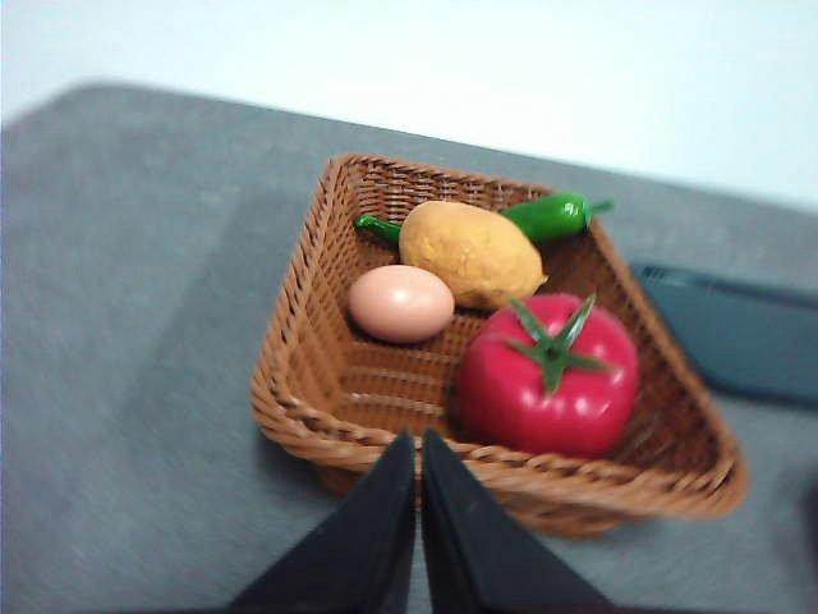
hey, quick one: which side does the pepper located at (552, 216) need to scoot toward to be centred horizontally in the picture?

Left.

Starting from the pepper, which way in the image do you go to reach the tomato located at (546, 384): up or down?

Down.

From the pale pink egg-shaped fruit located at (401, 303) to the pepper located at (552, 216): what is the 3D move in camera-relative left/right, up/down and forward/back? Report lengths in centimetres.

Right: 10.0 centimeters, up: 6.0 centimeters and forward: 8.9 centimeters.

